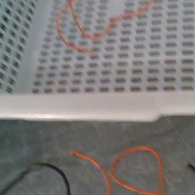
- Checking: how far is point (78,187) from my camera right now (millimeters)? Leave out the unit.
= 259
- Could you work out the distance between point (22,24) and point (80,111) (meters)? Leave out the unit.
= 0.201
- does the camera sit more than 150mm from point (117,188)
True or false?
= True.
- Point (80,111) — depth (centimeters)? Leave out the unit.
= 16.7
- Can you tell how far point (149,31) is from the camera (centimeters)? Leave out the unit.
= 29.3
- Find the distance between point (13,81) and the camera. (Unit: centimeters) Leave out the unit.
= 31.1
